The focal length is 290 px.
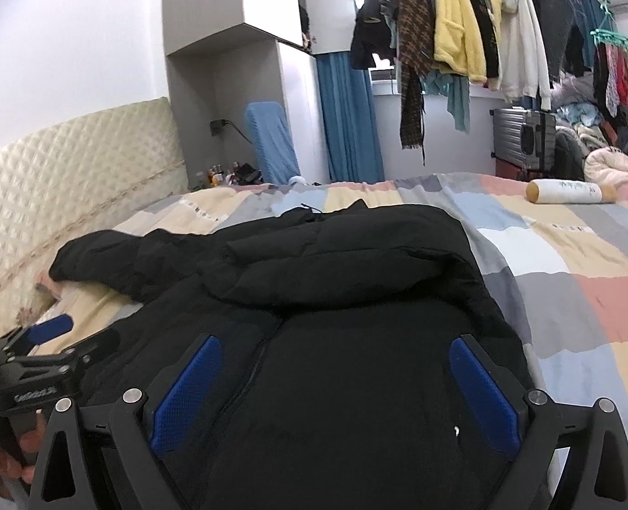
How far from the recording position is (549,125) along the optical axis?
115.4 centimetres

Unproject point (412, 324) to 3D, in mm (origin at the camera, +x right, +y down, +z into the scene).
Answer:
(113, 81, 306)

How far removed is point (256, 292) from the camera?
1.229 ft

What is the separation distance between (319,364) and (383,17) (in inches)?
63.77

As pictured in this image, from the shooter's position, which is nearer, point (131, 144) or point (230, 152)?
point (131, 144)

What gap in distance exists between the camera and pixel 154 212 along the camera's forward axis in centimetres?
78.0

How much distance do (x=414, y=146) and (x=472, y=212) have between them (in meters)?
0.850

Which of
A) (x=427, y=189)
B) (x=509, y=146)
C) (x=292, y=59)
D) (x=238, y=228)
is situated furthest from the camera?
(x=509, y=146)

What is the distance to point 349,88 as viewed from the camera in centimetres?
181.3

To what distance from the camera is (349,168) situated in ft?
6.882

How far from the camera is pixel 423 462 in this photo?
6.41 inches

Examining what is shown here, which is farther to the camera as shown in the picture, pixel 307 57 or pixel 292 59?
pixel 307 57

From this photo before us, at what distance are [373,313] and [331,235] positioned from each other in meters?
0.124

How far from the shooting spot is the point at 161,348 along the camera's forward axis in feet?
1.031

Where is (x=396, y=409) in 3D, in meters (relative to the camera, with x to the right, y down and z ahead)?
(0.071, 0.137, 0.215)

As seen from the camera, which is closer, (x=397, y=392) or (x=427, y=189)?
(x=397, y=392)

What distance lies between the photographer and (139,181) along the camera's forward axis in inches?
36.96

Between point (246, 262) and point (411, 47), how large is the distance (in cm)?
108.0

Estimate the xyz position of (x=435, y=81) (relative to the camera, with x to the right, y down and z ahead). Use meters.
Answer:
(0.730, -1.066, 1.382)

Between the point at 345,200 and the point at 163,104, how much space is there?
3.106 feet

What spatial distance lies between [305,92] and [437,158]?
1.145m

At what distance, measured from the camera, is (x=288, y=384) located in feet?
0.834

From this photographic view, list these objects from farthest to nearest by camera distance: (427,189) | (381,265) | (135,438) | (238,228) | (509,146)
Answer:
(509,146), (427,189), (238,228), (381,265), (135,438)
